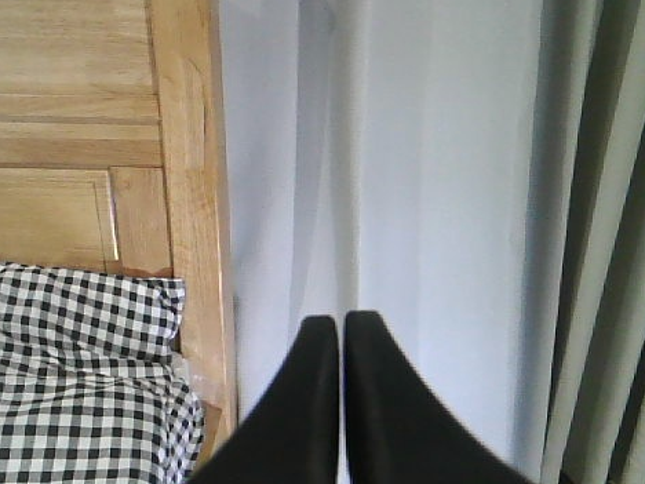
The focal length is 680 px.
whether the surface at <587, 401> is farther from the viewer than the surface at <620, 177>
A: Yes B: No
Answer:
A: Yes
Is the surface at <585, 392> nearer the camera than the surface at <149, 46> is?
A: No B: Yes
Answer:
A: No
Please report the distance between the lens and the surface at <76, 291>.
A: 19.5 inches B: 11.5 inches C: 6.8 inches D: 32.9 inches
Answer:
D: 32.9 inches
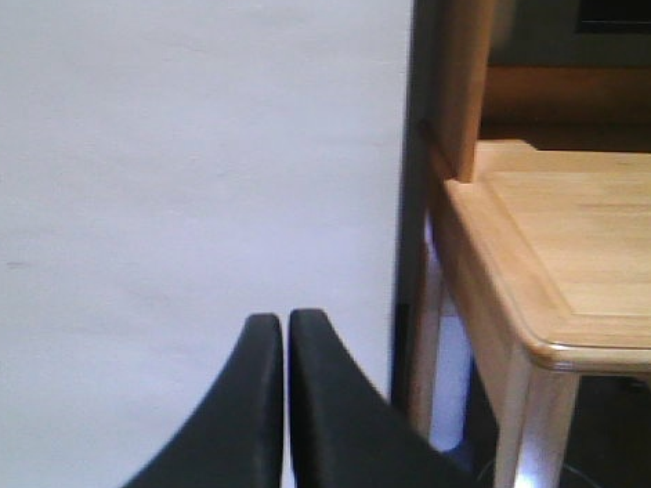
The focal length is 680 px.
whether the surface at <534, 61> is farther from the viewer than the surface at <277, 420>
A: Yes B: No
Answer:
A: Yes
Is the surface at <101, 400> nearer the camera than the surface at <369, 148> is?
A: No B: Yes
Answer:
A: No
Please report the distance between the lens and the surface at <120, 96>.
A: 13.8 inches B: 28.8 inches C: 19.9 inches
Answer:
B: 28.8 inches
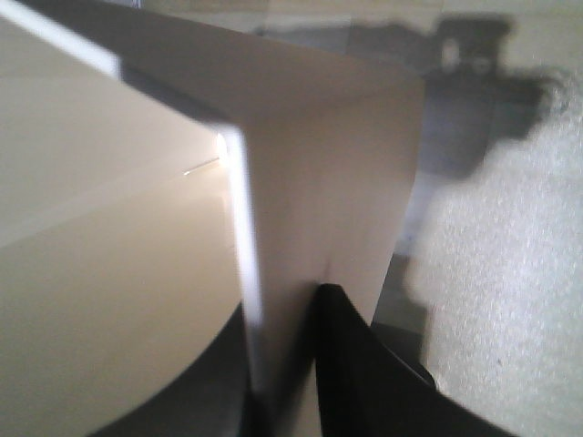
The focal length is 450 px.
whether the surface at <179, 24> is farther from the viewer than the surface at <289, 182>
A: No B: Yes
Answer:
B: Yes
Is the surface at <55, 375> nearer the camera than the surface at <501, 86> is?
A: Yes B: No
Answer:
A: Yes
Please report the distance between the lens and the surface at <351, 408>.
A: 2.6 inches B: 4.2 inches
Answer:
A: 2.6 inches
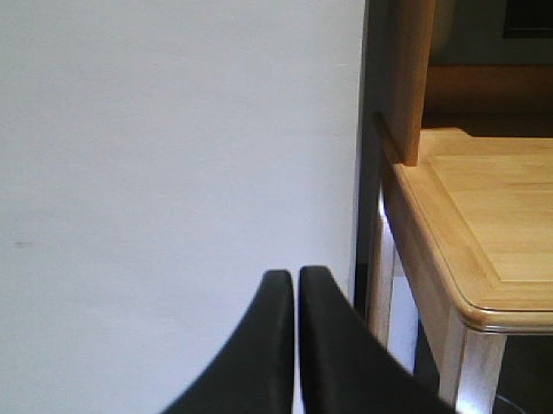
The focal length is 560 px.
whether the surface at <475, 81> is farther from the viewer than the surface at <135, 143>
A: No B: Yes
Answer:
B: Yes
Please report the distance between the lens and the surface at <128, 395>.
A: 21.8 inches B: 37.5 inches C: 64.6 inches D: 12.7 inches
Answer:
B: 37.5 inches
